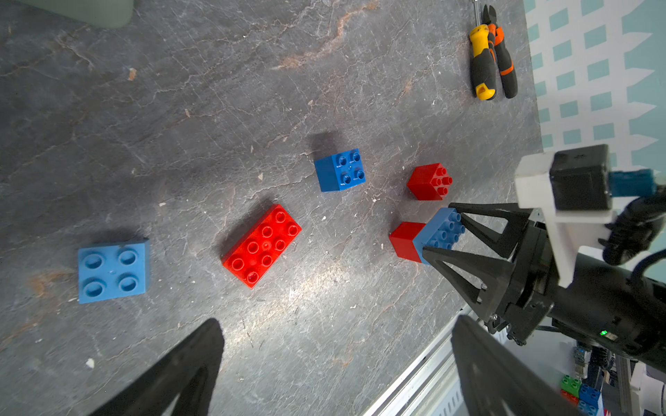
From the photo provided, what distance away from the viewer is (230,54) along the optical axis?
0.665 feet

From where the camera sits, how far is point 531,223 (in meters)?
0.222

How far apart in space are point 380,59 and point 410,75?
0.183ft

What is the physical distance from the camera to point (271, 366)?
0.219 metres

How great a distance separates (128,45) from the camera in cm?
16.8

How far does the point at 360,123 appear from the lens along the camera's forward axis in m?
0.276

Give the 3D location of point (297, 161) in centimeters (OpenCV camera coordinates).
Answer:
(-3.8, -3.8, 23.5)

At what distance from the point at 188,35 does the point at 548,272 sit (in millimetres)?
342

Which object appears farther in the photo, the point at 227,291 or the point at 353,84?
the point at 353,84

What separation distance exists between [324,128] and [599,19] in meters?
0.657

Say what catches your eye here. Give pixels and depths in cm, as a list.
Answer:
- flat light-blue brick (113, 269): 14.9 cm
- long red brick (261, 245): 19.7 cm

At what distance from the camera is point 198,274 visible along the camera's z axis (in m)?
0.190

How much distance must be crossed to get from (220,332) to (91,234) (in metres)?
0.136

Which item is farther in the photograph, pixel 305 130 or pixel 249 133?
pixel 305 130

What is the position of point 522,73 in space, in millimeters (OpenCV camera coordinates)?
(410, -264, 507)

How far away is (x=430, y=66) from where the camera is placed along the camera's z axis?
1.127 feet

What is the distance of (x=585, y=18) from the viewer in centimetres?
48.8
